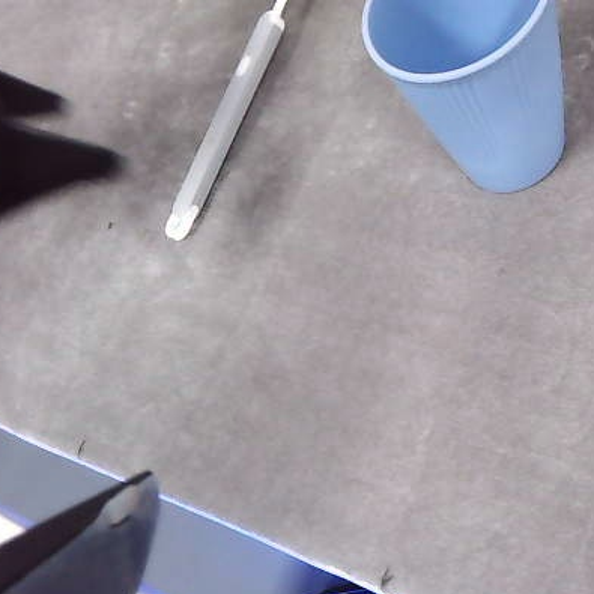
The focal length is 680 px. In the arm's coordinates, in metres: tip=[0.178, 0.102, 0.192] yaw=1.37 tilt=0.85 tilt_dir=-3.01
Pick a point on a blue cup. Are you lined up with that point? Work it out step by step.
Blue cup: pixel (498, 112)
Spot straight below the gripper: (543, 584)
Gap right in the image ≈ 0.009 m (as if seen from straight overhead; perspective puts the point's pixel left of the landing spot)
Gap up in the image ≈ 0.183 m
Image right, in the arm's axes = (cos(yaw), sin(yaw)) = (cos(1.37), sin(1.37)) = (0.199, 0.980)
Image up, in the arm's axes = (-sin(yaw), cos(yaw)) = (-0.980, 0.199)
Move = gap right × image right + gap up × image up = 0.009 × (0.199, 0.980) + 0.183 × (-0.980, 0.199) = (-0.178, 0.045) m
Goal = tip + move = (0.178, 0.102) + (-0.178, 0.045) = (0.000, 0.147) m
Distance to move = √((-0.178)² + 0.045²) = 0.184 m
Lined up (within 0.02 m)? 0.184 ≥ 0.02, so no
